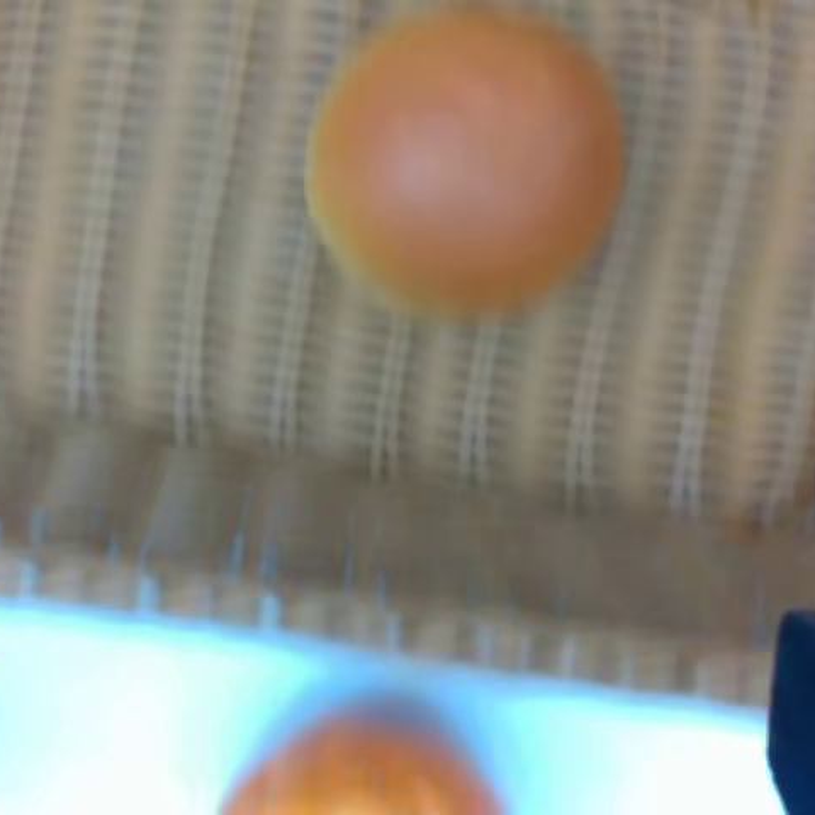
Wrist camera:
fingers -> the apple: lateral, vertical, depth? Answer in a sentence.
=> For the jaws to reach the apple, they need to travel 2.4 centimeters to the right, 4.3 centimeters up and 11.2 centimeters forward.
what is distance of the orange to the camera
Answer in a sentence.
=> In camera coordinates, the orange has a depth of 22.8 centimeters.
To aim straight at the orange, how far up or down in the end effector's frame should the gripper travel? Answer in a sentence.
=> In the gripper's frame, the orange's up/down displacement from the approach line is 8.8 centimeters down.
